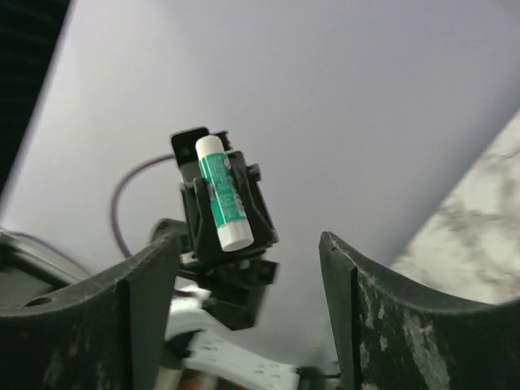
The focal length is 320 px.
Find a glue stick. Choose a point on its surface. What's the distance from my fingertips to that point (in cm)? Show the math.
Where the fingertips would meet: pixel (249, 239), depth ≈ 14.9 cm
Glue stick: pixel (223, 196), depth ≈ 18.7 cm
Forward = object depth - fingertip depth = 18.7 - 14.9 = 3.8 cm
Right of the fingertips ≈ -1.7 cm
Down from the fingertips ≈ -2.0 cm
Distance = √(forward² + right² + down²) = √(3.8² + (-1.7)² + (-2.0)²) = 4.6 cm
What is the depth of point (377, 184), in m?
0.748
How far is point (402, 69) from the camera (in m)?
0.672
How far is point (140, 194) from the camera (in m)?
0.789
